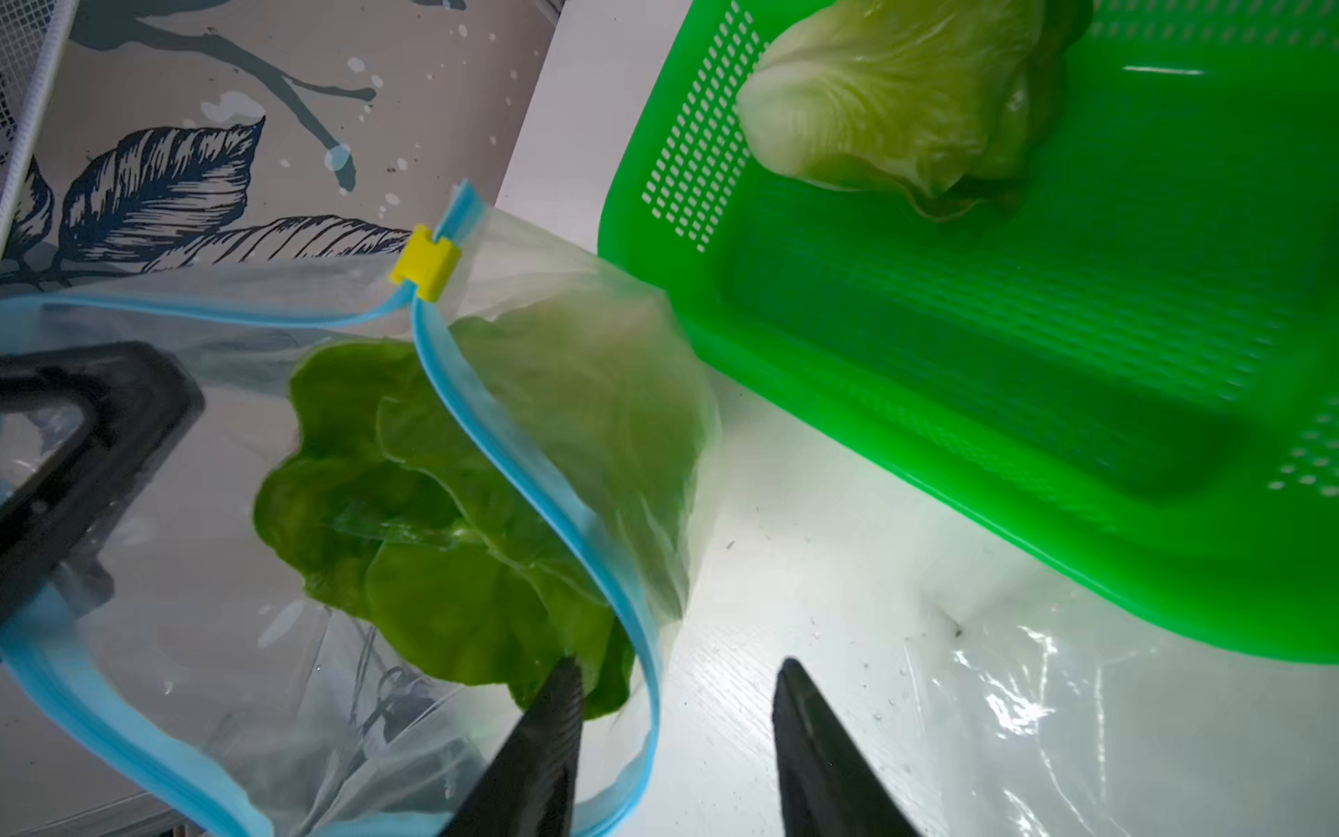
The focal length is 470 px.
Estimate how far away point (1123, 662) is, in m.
0.22
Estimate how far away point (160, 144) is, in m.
0.40
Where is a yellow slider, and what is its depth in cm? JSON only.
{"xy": [426, 262], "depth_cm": 10.5}
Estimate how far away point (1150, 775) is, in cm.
21.1
